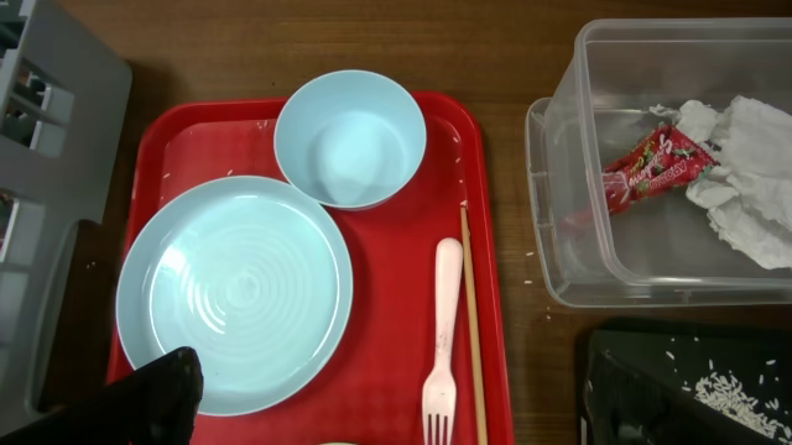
<question>Where would the red wrapper land, top or bottom, once the image is given a quarter-turn counterclockwise?</question>
<answer>top</answer>
<question>In a left-to-right scan of the image, is the red wrapper met after or before the midpoint?</question>
<answer>after</answer>
